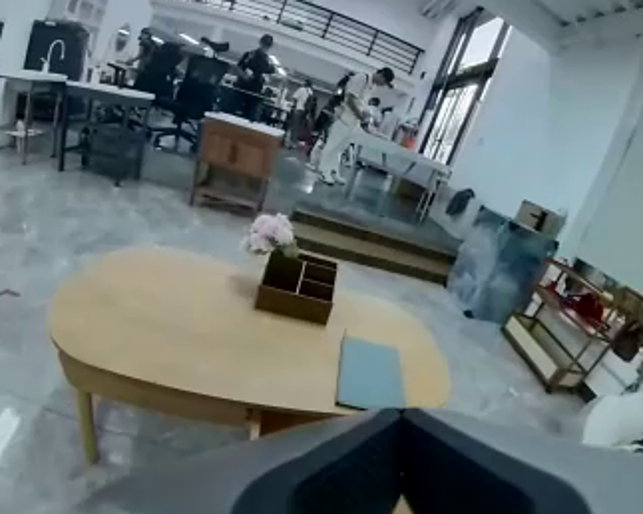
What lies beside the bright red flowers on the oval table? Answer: The flowers are pale pink, beside a brown compartmented box.
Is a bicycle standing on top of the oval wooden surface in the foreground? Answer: No, there is no bicycle on it.
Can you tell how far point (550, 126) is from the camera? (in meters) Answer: 2.06
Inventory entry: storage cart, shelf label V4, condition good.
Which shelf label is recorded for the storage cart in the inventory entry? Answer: V4
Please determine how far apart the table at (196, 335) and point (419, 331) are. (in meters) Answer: 0.62
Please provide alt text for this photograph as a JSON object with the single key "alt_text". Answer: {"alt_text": "A tilted view of a bright indoor workspace with an oval wooden table in the foreground and people near desks in the background."}
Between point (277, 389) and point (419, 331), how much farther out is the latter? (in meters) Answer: 0.31
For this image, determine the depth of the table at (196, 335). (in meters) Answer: 0.64
